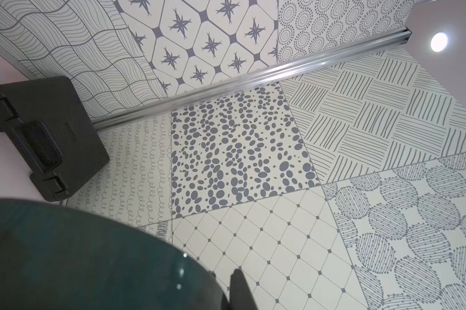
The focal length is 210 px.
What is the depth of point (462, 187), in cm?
37.5
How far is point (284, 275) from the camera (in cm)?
38.1
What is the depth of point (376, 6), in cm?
50.4
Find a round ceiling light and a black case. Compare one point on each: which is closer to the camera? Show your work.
Round ceiling light: pixel (438, 46), depth ~ 52.8 cm
Black case: pixel (37, 110), depth ~ 42.1 cm
Compare the depths: 42.1 < 52.8
Closer: black case
